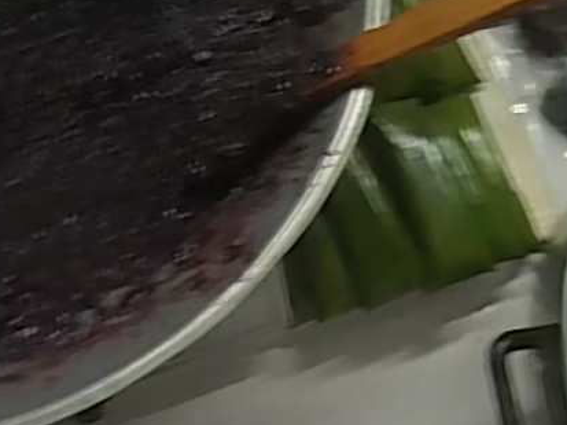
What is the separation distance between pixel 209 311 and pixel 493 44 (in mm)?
405

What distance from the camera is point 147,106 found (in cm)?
42.6

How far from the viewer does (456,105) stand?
60.3 centimetres

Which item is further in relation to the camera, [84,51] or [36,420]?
[84,51]

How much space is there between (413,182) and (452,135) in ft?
0.212

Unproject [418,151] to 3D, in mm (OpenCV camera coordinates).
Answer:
(89, -41, 544)

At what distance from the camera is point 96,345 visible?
369mm

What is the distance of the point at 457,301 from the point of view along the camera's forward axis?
61.4cm

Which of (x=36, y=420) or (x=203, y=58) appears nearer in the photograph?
(x=36, y=420)

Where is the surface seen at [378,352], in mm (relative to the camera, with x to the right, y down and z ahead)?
(69, 101, 607)

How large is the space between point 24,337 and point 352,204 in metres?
0.235

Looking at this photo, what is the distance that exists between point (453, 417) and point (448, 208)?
0.163 meters

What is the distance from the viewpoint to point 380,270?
1.777 ft

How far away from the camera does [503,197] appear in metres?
0.582

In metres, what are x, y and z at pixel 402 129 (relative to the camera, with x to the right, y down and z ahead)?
(0.080, -0.056, 0.549)

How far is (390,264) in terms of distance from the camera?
0.540 m

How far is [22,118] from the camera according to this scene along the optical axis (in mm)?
425

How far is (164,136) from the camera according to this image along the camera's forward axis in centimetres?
41.7

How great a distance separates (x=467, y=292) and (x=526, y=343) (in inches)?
4.34
